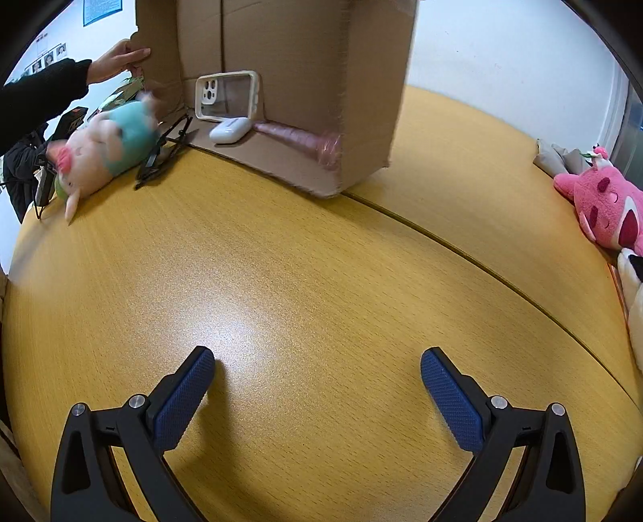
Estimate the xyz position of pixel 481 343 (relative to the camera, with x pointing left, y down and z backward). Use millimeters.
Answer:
(-93, 38, -115)

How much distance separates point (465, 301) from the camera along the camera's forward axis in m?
0.13

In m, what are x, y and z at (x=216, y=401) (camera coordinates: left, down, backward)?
(0.049, 0.060, -0.100)

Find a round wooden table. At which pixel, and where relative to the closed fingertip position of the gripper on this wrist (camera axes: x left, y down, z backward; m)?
(302, 281), offset (0.010, -0.034, -0.012)

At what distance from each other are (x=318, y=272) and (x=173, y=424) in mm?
110

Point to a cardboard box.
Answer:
(281, 81)

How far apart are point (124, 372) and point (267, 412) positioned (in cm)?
9.1

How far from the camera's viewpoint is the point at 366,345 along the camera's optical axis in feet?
0.39

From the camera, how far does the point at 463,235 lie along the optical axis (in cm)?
16.5

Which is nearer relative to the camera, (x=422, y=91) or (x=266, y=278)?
(x=266, y=278)

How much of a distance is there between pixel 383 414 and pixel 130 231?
0.24 m

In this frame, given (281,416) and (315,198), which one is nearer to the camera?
(281,416)

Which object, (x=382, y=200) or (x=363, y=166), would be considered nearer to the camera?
(x=363, y=166)

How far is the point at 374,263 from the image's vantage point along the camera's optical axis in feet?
0.49

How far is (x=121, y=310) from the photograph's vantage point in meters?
0.13

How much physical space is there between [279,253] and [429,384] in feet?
0.38

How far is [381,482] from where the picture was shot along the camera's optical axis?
0.08 meters

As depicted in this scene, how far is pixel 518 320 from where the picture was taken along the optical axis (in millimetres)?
121

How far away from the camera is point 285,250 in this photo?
15.6 cm
